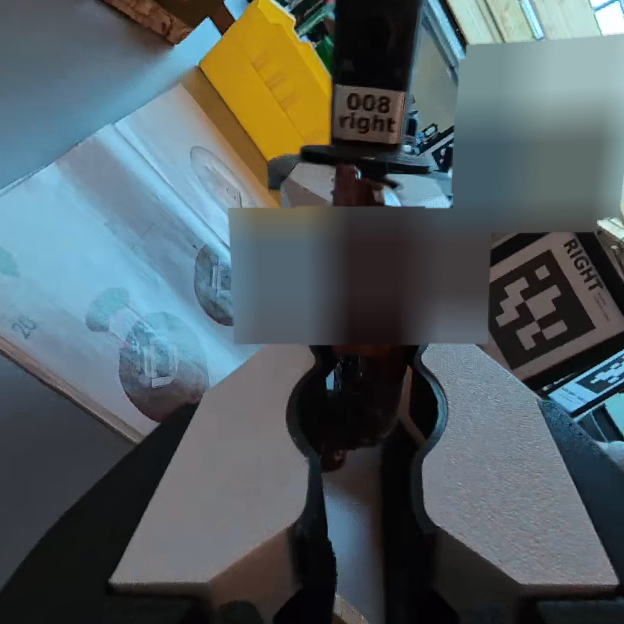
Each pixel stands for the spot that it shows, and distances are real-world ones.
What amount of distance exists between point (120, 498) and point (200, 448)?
0.047 feet

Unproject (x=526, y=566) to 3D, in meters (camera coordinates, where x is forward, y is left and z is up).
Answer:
(0.060, -0.029, -0.034)

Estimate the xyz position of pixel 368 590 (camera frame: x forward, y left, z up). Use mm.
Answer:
(286, -36, -173)

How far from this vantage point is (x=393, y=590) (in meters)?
0.296

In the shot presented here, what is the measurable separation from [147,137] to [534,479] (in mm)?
367

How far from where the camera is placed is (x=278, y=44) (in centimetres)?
55.7

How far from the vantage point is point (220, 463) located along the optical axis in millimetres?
83

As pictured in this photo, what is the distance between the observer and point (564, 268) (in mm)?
763

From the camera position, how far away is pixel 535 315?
78.4 cm

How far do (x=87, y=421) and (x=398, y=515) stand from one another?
241 mm

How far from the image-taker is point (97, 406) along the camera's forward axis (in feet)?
0.673

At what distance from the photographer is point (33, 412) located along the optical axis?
18.2cm

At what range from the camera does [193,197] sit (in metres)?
0.383

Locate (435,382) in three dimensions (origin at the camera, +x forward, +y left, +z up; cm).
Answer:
(9.7, -2.6, -1.5)

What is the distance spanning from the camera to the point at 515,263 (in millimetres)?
799
